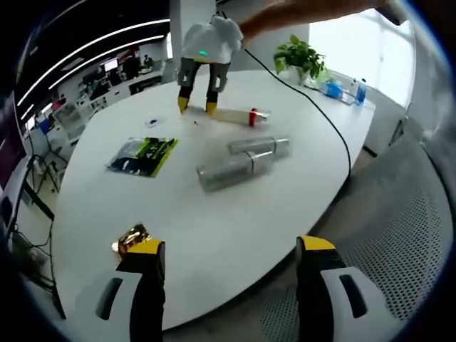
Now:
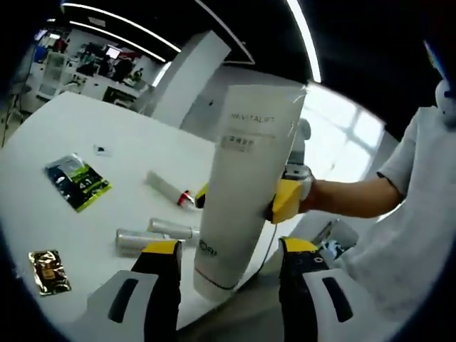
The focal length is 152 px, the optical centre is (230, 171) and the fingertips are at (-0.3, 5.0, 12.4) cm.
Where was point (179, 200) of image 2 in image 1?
[249, 120]
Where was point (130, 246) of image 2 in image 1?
[217, 178]
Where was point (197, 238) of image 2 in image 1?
[283, 147]
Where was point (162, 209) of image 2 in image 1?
[235, 133]
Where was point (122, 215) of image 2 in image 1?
[197, 156]
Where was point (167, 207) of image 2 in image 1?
[240, 130]
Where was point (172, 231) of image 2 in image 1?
[255, 146]
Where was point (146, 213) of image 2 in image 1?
[221, 143]
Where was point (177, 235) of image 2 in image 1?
[261, 148]
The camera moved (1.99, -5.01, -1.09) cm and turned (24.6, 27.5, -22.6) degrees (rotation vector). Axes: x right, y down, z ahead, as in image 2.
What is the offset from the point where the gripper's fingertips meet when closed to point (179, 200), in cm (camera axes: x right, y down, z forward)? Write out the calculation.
Match in image 1: (249, 120)
Lens distortion: too large to triangulate
Depth ≈ 35.6 cm
Right of the camera ≈ -12.8 cm
Down from the camera ≈ 7.2 cm
Offset = (right, down, depth) − fingertips = (-12.8, 7.2, 35.6) − (-0.3, 5.0, 12.4) = (-12.5, 2.2, 23.2) cm
Would closing now pinch that exact spot? no
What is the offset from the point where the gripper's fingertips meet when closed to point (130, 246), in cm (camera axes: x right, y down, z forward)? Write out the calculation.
Match in image 1: (217, 178)
Lens distortion: too large to triangulate
Depth ≈ 16.6 cm
Right of the camera ≈ -14.7 cm
Down from the camera ≈ 11.1 cm
Offset = (right, down, depth) − fingertips = (-14.7, 11.1, 16.6) − (-0.3, 5.0, 12.4) = (-14.4, 6.1, 4.2) cm
Would closing now pinch that exact spot? no
